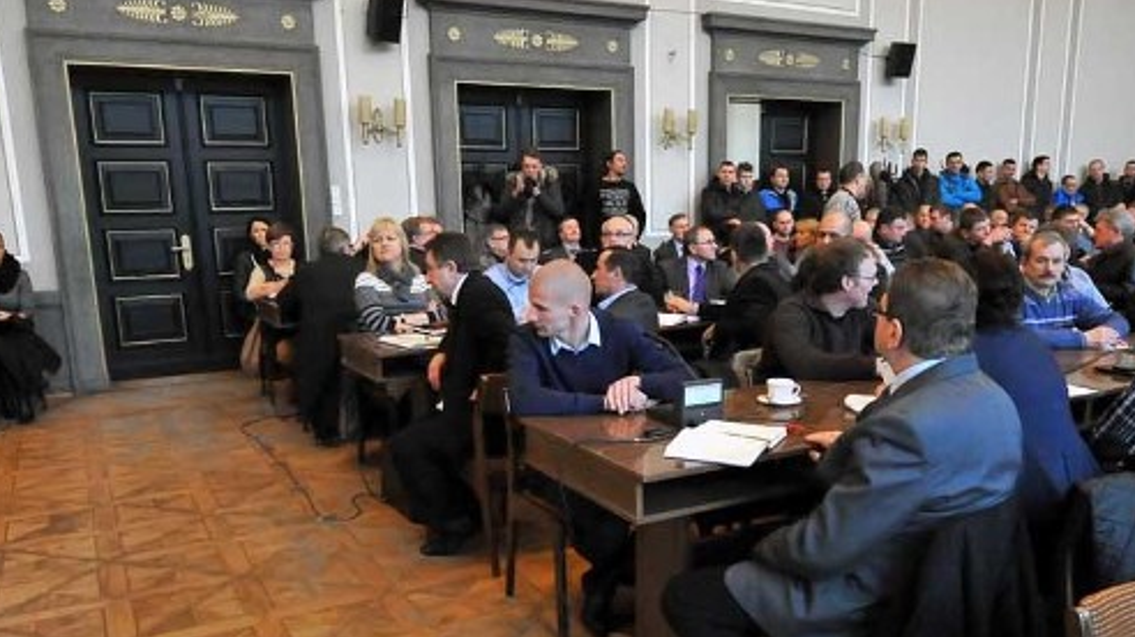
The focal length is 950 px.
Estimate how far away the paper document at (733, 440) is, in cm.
250.8
